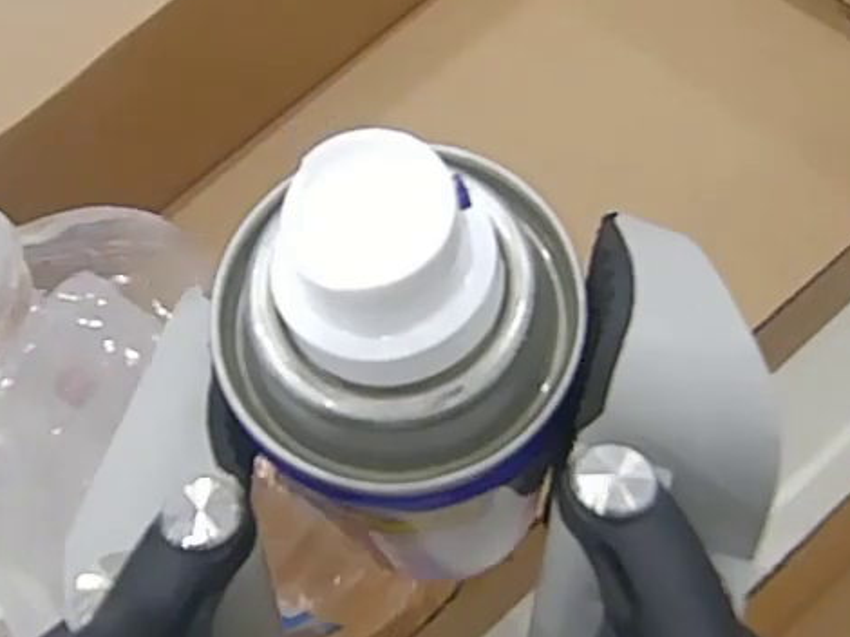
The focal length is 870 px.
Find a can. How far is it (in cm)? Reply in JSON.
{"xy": [400, 317], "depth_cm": 8.9}
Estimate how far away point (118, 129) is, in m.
0.314
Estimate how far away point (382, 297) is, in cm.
8.6
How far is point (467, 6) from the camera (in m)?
0.348
